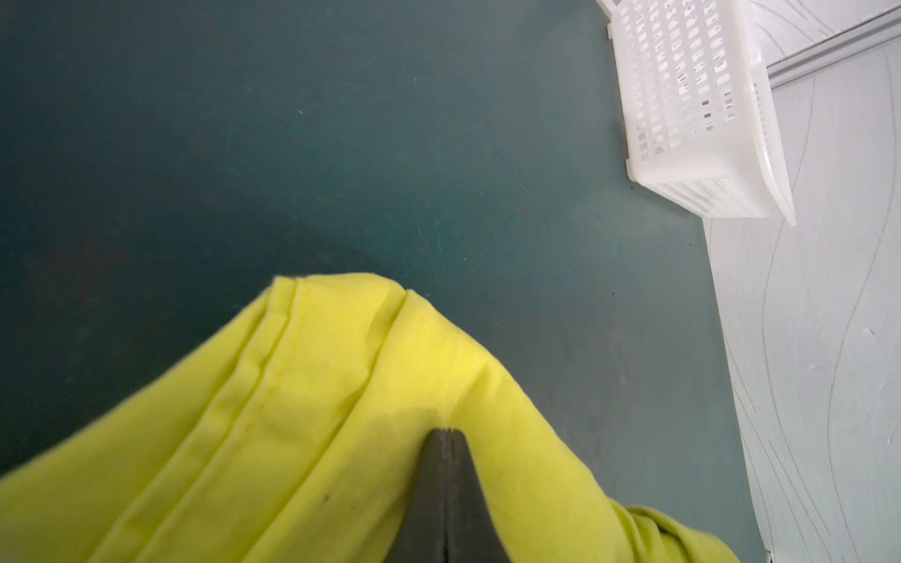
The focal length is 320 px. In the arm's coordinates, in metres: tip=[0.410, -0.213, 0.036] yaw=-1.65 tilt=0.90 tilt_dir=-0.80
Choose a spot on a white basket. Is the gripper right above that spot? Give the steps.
White basket: at (693, 106)
Going straight down, the gripper lands at: (395, 428)
Gap right in the picture ≈ 0.261 m
Gap up in the picture ≈ 0.214 m
Picture right, in the arm's axes = (cos(yaw), sin(yaw)) = (cos(-1.65), sin(-1.65)) = (-0.079, -0.997)
Picture up, in the arm's axes = (-sin(yaw), cos(yaw)) = (0.997, -0.079)
Move = gap right × picture right + gap up × picture up = 0.261 × (-0.079, -0.997) + 0.214 × (0.997, -0.079) = (0.193, -0.277) m
Goal = tip + move = (0.410, -0.213) + (0.193, -0.277) = (0.603, -0.490) m
Length of the move = √(0.193² + (-0.277)²) = 0.338 m
Lined up (within 0.02 m)? 0.338 ≥ 0.02, so no
